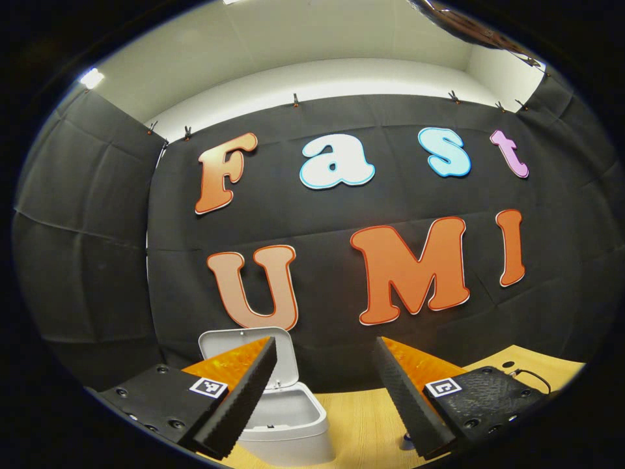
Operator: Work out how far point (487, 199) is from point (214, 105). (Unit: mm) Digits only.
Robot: 1543
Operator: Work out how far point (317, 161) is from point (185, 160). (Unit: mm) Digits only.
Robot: 690
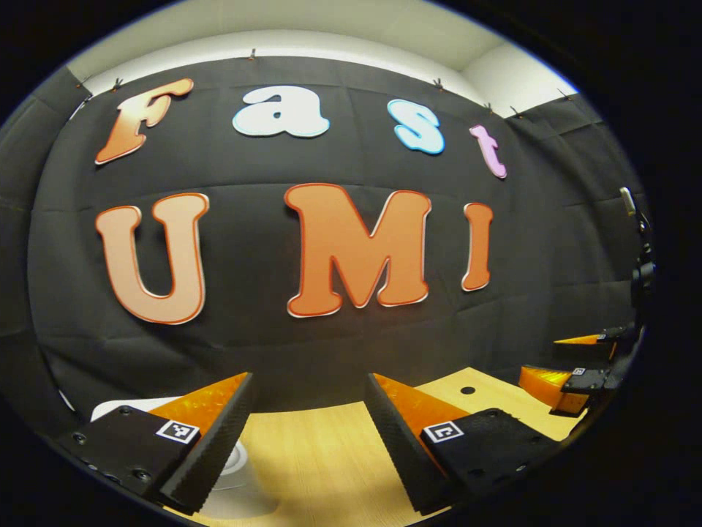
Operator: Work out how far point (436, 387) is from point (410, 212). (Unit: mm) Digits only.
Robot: 700
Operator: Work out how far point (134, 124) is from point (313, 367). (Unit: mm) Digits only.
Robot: 989
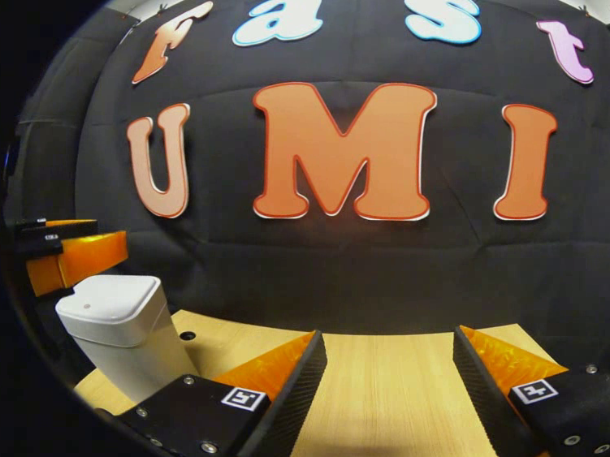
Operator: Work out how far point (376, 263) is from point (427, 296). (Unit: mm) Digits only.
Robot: 169
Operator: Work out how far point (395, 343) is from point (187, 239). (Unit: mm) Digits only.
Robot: 635
